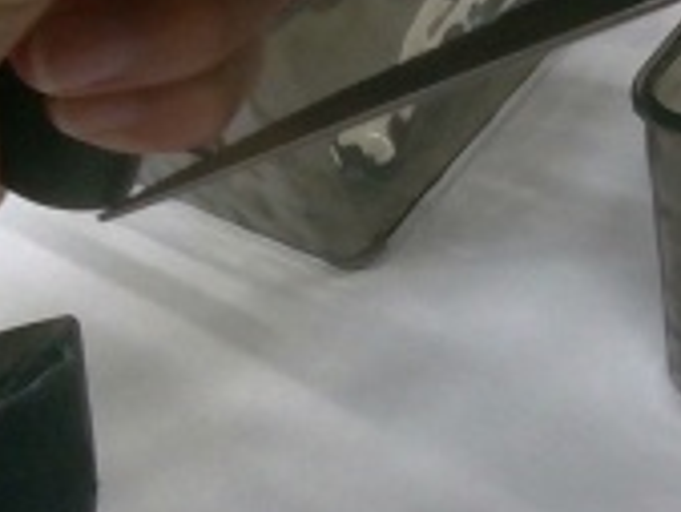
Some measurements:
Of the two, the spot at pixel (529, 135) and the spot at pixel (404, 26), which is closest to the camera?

The spot at pixel (404, 26).

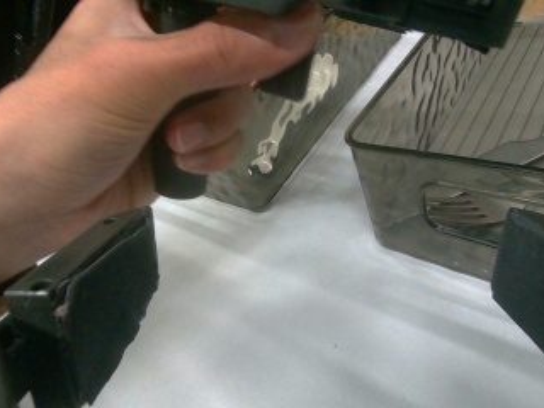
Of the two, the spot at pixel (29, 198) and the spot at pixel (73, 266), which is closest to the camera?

The spot at pixel (73, 266).

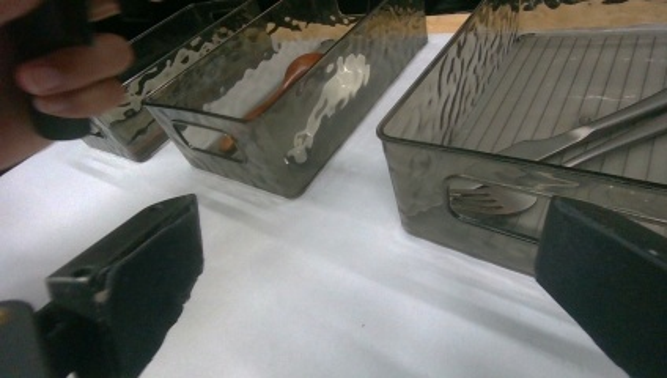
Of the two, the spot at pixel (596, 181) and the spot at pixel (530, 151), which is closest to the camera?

The spot at pixel (596, 181).

